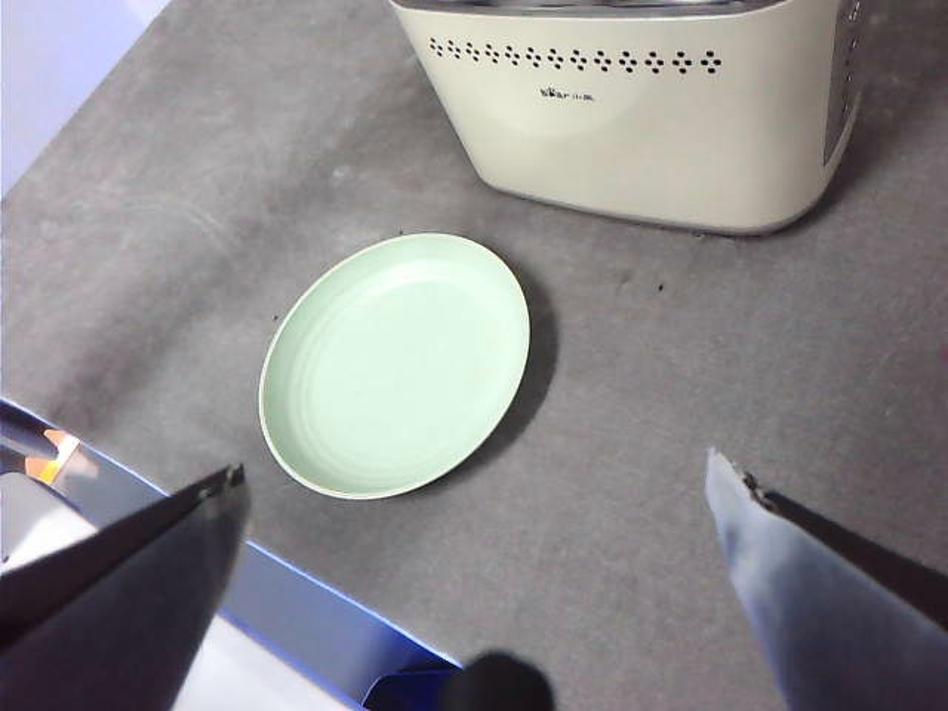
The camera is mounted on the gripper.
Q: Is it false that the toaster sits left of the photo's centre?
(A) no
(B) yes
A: B
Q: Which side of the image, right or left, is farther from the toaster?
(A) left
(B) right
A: A
